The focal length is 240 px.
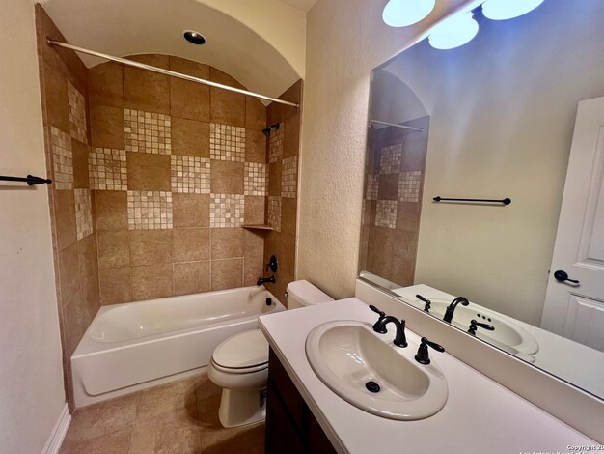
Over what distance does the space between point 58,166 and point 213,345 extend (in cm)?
149

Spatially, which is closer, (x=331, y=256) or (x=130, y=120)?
(x=331, y=256)

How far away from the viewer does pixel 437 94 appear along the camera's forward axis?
104 centimetres

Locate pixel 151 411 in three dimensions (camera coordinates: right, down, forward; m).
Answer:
(-0.94, 1.16, 1.54)

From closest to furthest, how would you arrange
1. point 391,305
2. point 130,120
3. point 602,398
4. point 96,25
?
point 602,398 < point 391,305 < point 96,25 < point 130,120

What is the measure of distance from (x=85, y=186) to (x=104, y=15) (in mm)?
1103

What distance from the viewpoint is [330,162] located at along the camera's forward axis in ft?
5.09

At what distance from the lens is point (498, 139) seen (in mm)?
818

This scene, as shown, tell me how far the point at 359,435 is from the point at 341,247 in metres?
1.00

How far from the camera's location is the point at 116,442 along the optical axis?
1.33 metres

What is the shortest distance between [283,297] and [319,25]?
2103 millimetres

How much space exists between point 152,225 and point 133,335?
94 cm

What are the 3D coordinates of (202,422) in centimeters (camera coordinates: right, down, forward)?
(-60, 118, 147)

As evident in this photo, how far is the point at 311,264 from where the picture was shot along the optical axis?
5.86 ft

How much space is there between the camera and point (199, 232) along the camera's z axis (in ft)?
7.62

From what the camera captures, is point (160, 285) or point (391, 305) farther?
point (160, 285)

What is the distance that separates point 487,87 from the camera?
85 cm

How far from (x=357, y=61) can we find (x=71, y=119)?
5.95 feet

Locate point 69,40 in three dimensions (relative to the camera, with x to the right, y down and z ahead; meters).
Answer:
(-1.45, -1.17, 1.52)

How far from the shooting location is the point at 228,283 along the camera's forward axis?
2.51 meters

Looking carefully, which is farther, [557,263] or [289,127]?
[289,127]

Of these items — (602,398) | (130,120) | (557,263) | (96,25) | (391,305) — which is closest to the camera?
(602,398)

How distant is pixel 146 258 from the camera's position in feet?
7.10
